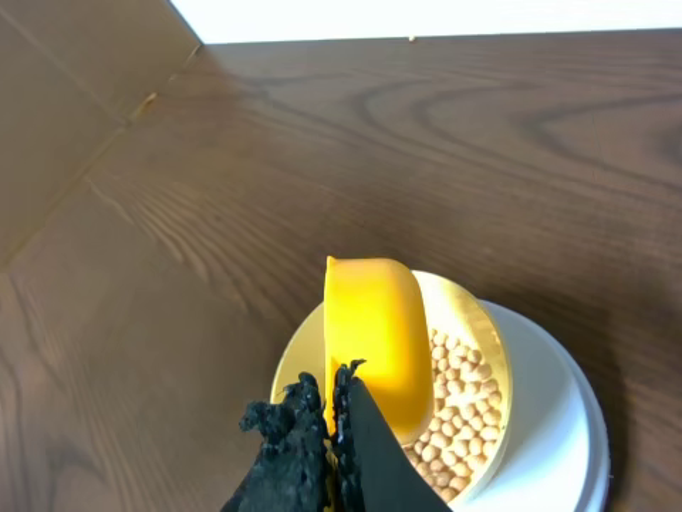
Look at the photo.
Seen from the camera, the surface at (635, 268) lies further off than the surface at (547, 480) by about sixty-nine millimetres.
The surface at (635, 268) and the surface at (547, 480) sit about one hundred thirty-seven millimetres from each other.
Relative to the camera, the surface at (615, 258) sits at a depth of two hundred seventy-eight millimetres.
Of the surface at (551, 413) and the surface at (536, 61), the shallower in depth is the surface at (551, 413).
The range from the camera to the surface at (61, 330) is five hundred thirty-nine millimetres.
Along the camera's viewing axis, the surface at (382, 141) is four hundred forty millimetres out.
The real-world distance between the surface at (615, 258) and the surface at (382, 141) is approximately two hundred thirty millimetres.
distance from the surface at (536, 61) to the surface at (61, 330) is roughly five hundred eighty-three millimetres
